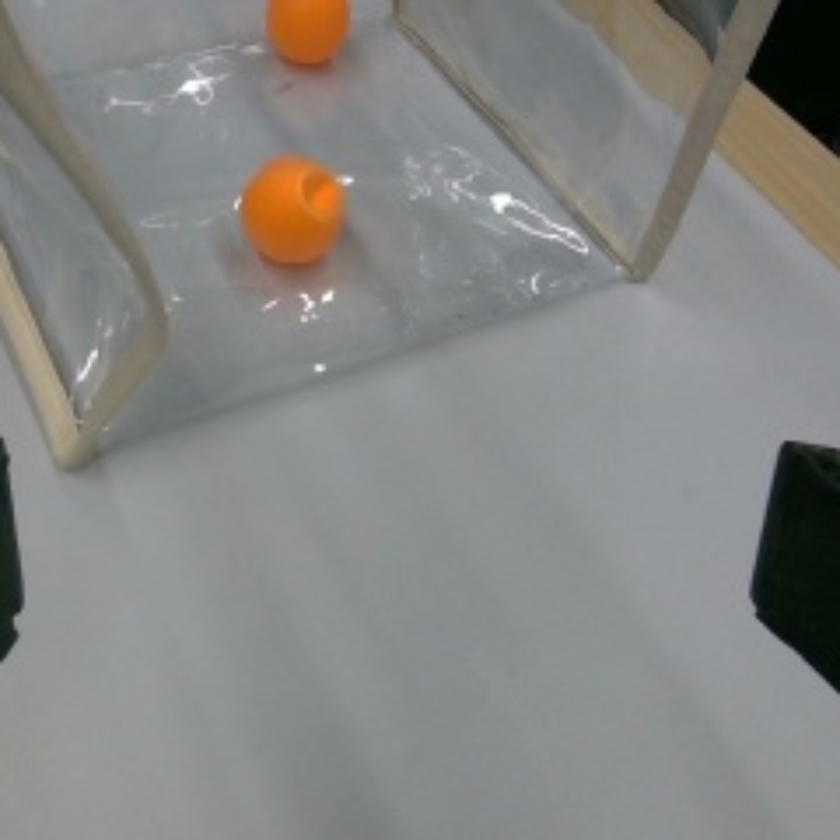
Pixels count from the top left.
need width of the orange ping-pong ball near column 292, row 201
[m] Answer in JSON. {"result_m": 0.039}
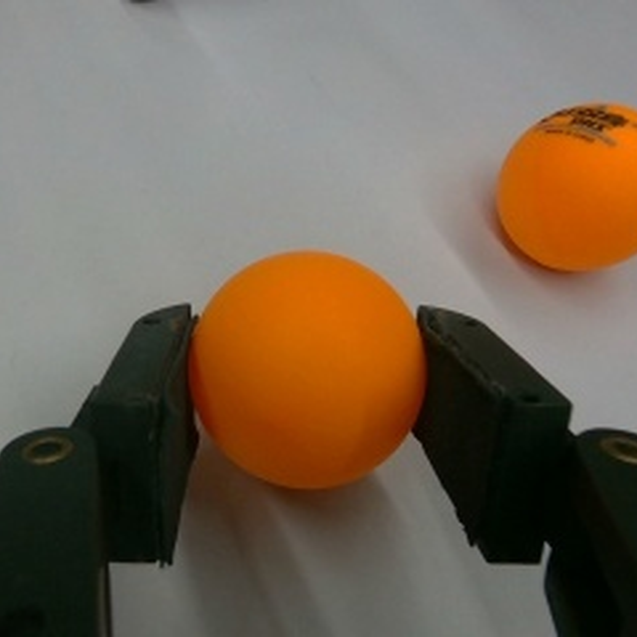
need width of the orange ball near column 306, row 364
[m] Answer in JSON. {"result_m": 0.032}
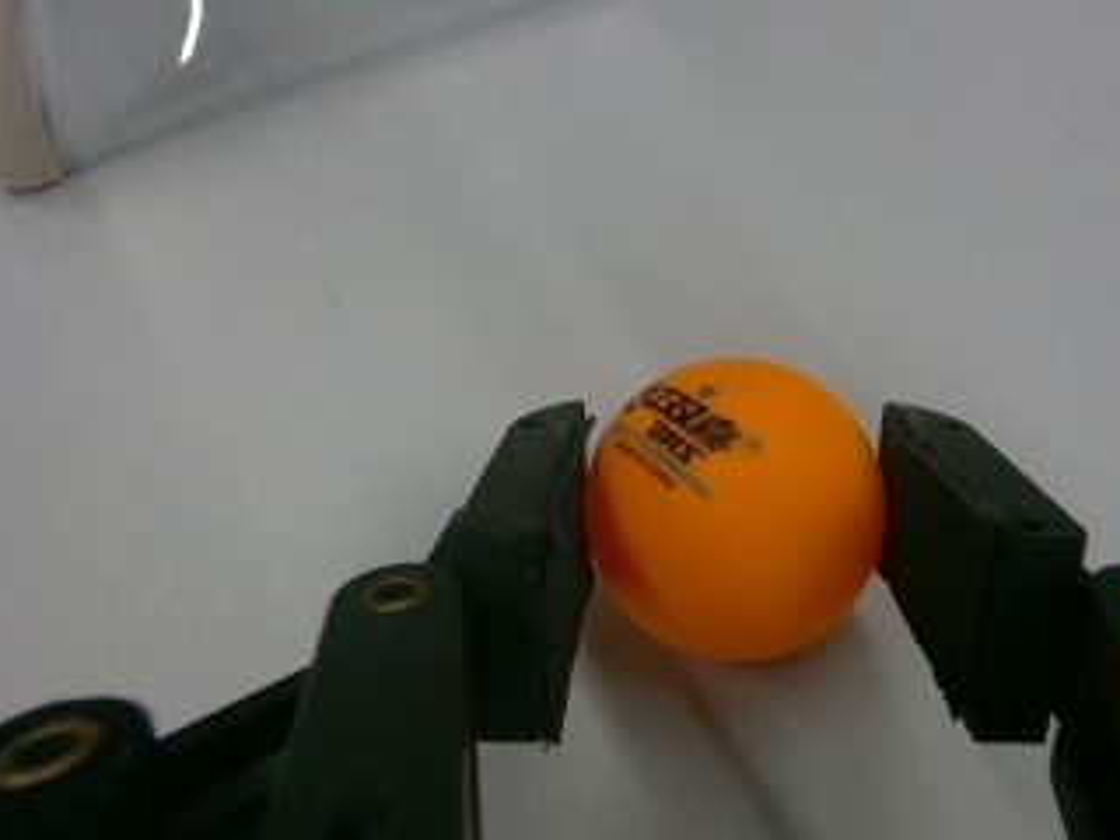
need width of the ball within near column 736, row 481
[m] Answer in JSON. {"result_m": 0.031}
